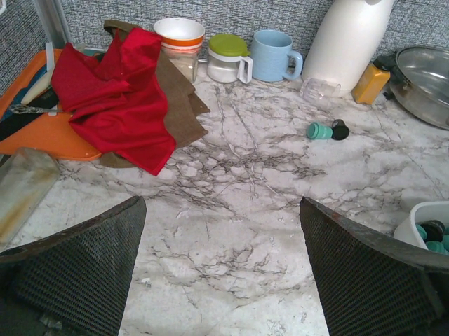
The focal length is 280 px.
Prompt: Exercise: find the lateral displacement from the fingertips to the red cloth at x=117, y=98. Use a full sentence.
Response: The side offset from the fingertips to the red cloth works out to 183 millimeters to the left.

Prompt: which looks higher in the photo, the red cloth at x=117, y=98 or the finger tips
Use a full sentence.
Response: In the photo, the red cloth at x=117, y=98 appears higher than the finger tips.

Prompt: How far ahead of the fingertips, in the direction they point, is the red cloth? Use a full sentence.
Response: The forward offset of the red cloth from the gripper's fingertips along the gripper's axis is 326 millimeters.

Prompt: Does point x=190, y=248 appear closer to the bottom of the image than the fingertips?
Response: Yes.

